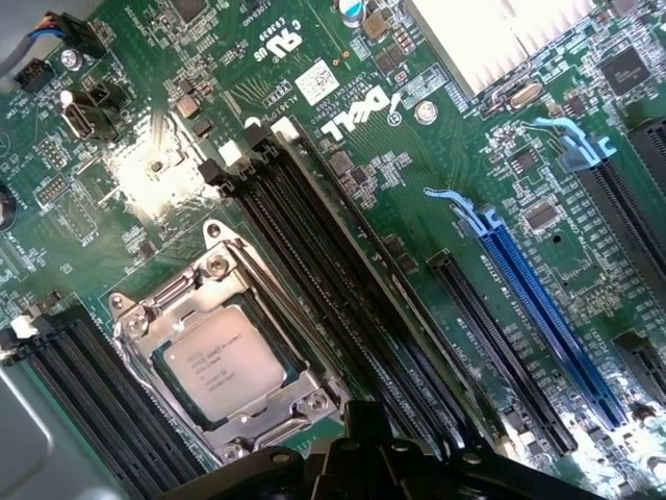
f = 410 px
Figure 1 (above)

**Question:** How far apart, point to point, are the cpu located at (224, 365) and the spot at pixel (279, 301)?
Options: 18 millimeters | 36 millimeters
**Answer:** 36 millimeters

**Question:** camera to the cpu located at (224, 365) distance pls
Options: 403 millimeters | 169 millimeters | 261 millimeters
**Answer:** 169 millimeters

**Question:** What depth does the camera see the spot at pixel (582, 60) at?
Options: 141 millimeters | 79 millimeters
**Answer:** 141 millimeters

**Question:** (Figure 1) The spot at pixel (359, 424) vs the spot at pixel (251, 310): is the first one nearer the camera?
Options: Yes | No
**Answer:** Yes

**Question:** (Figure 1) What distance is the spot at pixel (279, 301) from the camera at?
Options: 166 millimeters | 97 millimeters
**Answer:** 166 millimeters

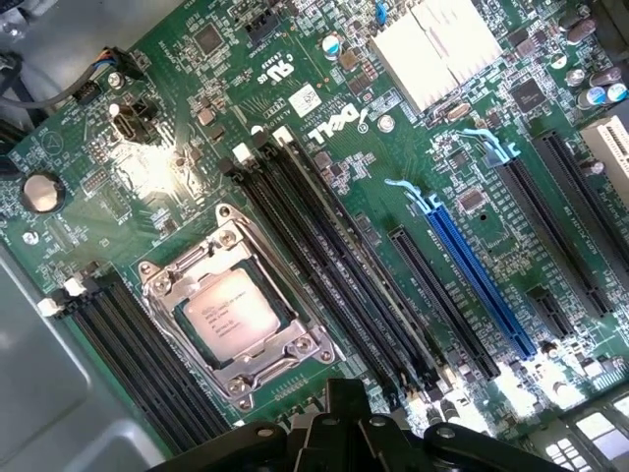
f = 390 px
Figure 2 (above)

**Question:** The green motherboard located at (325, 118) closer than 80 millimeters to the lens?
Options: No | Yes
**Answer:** No

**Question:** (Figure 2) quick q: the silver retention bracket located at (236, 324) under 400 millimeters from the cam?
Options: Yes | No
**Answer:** Yes

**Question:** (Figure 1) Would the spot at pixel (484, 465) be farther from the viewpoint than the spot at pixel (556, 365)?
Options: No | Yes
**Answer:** No

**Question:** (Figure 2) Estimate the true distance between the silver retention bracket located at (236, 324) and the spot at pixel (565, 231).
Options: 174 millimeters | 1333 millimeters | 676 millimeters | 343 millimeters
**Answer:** 174 millimeters

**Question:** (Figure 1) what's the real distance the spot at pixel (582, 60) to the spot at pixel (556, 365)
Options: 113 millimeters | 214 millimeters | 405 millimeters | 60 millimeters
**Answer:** 113 millimeters

